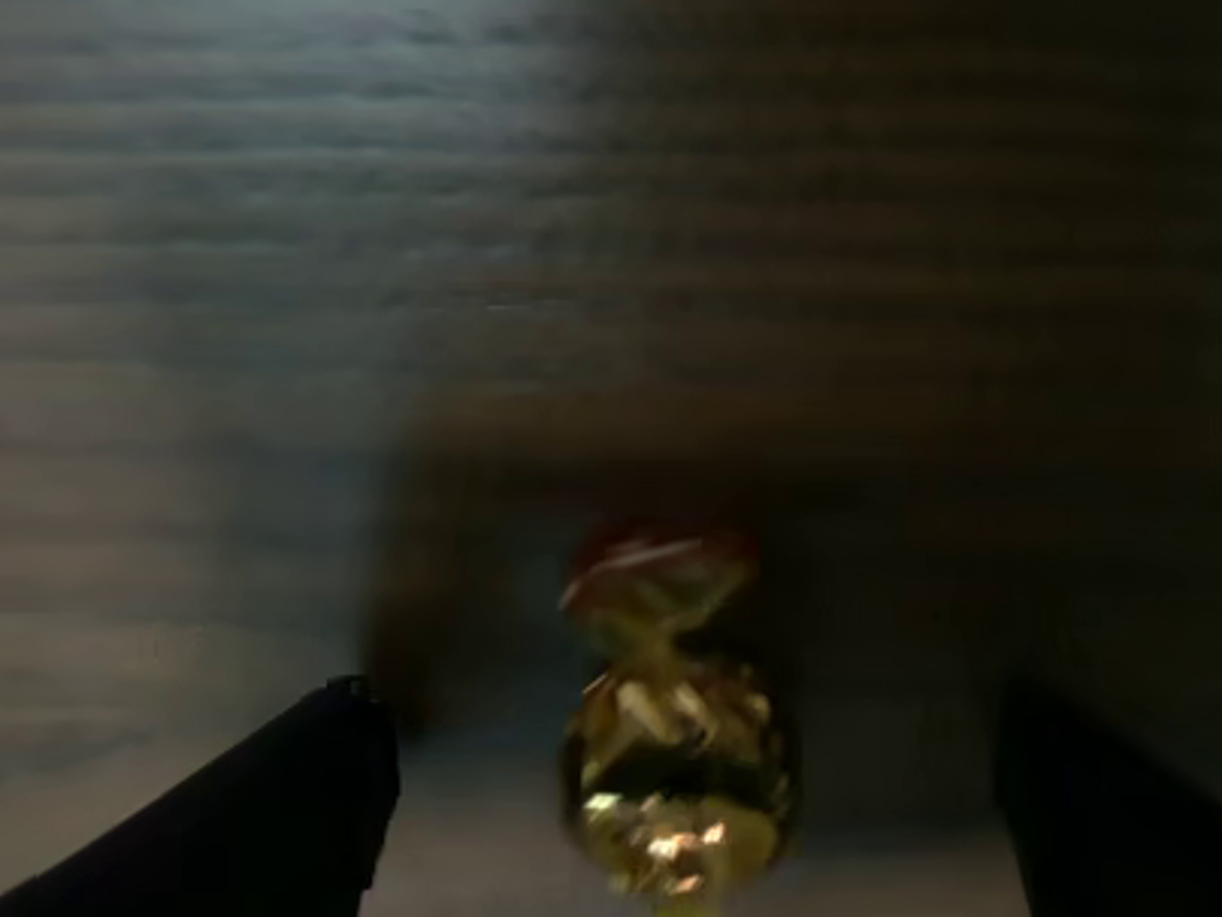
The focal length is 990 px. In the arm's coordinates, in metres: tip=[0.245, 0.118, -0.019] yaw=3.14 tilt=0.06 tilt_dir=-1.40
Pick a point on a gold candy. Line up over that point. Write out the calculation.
Gold candy: pixel (673, 752)
Where the gripper would land: (711, 686)
Offset right in the image: about -0.003 m
Offset up in the image: about 0.004 m
Image right, in the arm's axes = (cos(yaw), sin(yaw)) = (cos(3.14), sin(3.14)) = (-1.000, 0.002)
Image up, in the arm's axes = (-sin(yaw), cos(yaw)) = (-0.002, -1.000)
Move = offset right * image right + offset up * image up = -0.003 * (-1.000, 0.002) + 0.004 * (-0.002, -1.000) = (0.003, -0.004) m
Goal = tip + move = (0.245, 0.118) + (0.003, -0.004) = (0.248, 0.114) m
Distance to move = sqrt(0.003^2 + (-0.004)^2) = 0.005 m
Lined up before moving (within 0.02 m)? 0.005 < 0.02, so yes
